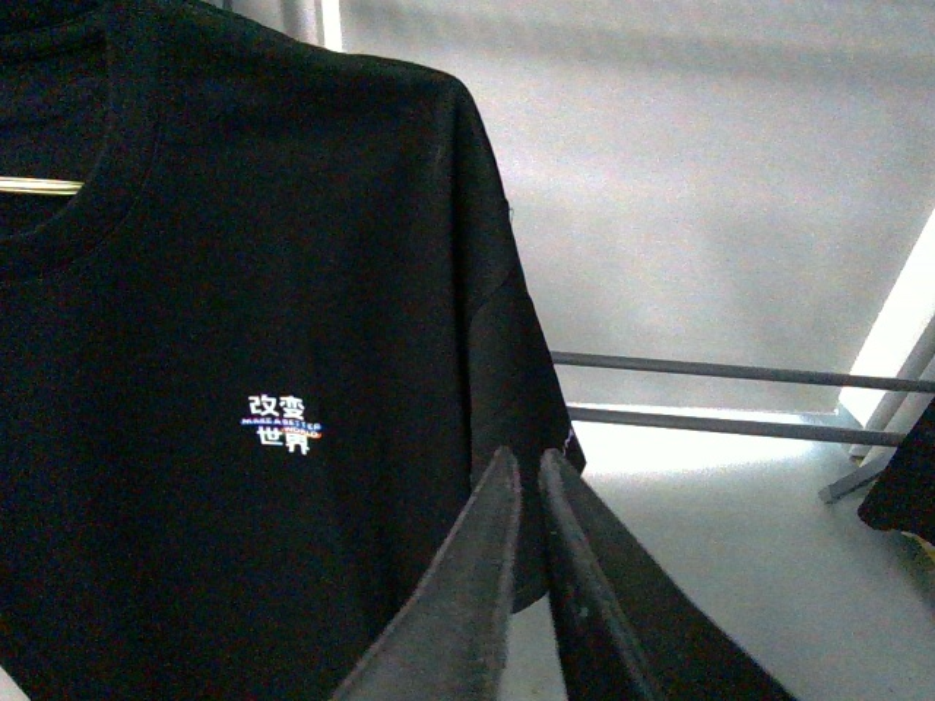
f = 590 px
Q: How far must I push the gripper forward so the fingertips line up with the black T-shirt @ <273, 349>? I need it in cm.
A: 19.3
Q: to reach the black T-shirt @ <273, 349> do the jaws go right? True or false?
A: false
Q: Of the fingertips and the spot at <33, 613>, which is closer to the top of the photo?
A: the fingertips
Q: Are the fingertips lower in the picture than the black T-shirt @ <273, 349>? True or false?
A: true
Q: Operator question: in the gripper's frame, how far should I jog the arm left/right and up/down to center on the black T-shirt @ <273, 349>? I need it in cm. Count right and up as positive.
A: [-11.3, -8.5]
